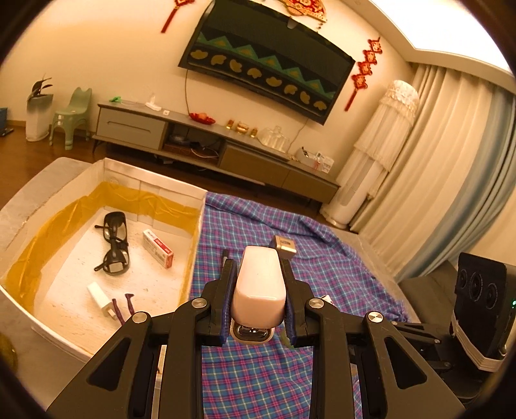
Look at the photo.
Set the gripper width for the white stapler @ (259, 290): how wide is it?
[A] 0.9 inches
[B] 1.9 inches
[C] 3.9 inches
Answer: [A]
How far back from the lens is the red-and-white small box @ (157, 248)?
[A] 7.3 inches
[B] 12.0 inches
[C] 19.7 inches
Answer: [B]
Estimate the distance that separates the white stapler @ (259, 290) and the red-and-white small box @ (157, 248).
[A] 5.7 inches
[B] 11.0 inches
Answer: [B]
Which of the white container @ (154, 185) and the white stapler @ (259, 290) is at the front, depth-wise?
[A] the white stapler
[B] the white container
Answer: [A]
